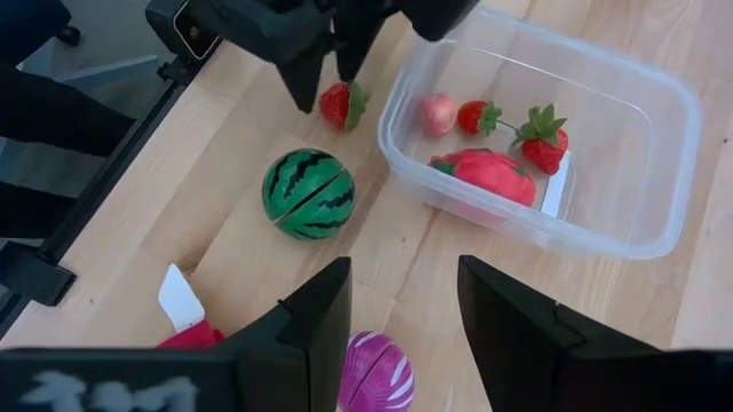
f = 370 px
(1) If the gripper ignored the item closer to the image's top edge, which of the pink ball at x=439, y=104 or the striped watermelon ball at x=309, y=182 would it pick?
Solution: The striped watermelon ball.
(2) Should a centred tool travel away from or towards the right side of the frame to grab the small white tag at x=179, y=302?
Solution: Away from.
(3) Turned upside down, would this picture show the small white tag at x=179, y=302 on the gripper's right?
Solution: Yes.
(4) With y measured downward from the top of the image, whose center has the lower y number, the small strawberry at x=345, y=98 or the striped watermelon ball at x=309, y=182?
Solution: The small strawberry.
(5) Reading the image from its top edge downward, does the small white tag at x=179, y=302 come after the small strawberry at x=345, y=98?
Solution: Yes.
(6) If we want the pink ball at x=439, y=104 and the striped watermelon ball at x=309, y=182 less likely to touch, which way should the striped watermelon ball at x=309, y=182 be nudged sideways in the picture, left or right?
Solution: Left.
